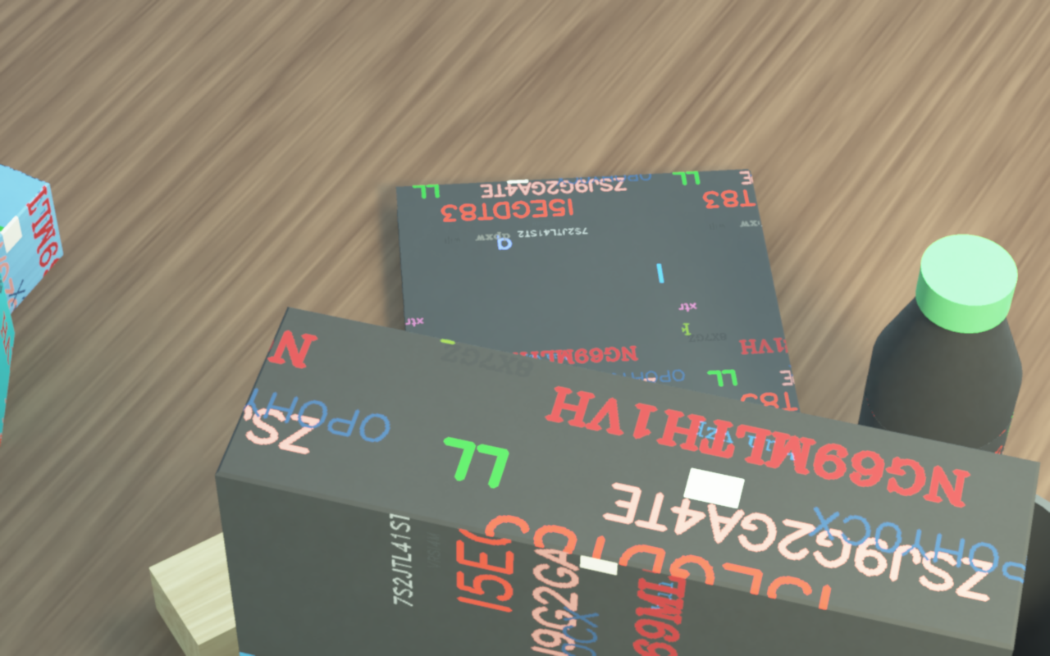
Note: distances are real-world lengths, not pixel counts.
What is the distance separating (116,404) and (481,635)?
0.39 m

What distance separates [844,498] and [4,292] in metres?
0.47

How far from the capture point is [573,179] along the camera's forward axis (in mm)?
962

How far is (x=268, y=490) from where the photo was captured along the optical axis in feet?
1.72

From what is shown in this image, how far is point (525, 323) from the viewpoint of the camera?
91.1 centimetres

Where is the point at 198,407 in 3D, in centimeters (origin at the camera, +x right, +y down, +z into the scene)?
(-12.4, 3.0, 90.0)

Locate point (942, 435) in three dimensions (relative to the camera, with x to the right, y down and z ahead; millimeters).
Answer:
(135, 35, 769)

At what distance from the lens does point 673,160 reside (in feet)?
3.25

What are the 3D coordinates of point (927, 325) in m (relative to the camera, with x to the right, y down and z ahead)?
(0.128, -0.001, 0.754)

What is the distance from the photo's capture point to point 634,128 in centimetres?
100.2

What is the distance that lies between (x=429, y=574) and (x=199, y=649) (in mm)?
290

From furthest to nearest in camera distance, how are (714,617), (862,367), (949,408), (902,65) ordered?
(902,65), (862,367), (949,408), (714,617)

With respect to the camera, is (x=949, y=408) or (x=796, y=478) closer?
(x=796, y=478)

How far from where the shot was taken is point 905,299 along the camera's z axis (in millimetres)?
941

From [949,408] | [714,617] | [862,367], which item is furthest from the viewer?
[862,367]

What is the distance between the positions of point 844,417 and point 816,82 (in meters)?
0.18

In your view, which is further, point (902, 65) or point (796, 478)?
point (902, 65)

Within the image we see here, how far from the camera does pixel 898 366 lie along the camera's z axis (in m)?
0.77

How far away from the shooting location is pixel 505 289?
3.026 feet

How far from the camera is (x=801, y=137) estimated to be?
1000 millimetres

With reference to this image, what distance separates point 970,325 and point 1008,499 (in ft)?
0.74

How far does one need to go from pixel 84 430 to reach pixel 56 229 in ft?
0.30
